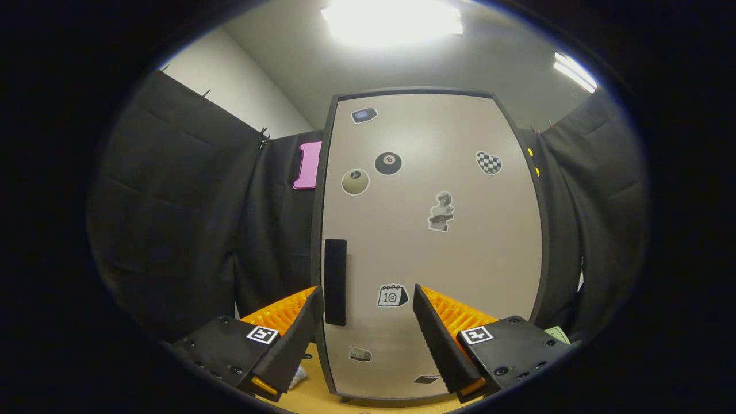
What depth does the camera see the handle at 336,282 at (cm)? Roughly is fine. Digits only.

22

Less than 60 cm from the camera: is that where the surface at 219,191 is? Reply YES or NO.

NO.

Depth reading at the cabinet door at 431,241 (cm)? Roughly is fine. Digits only.

24

Hey, which is nearer the camera, the surface at 242,129 or the surface at 426,303?

surface at 426,303

Could you check which is nearer to the camera, the surface at 227,286 or the surface at 322,105?

surface at 227,286

I'd like to know the distance between the cabinet door at 431,241 and the surface at 219,191. Measure in cm. Roughly is fine. Digits only.

117

If I'm looking through this camera, how far away is the surface at 365,342 (cm)? Roughly is fine. Digits only.

22

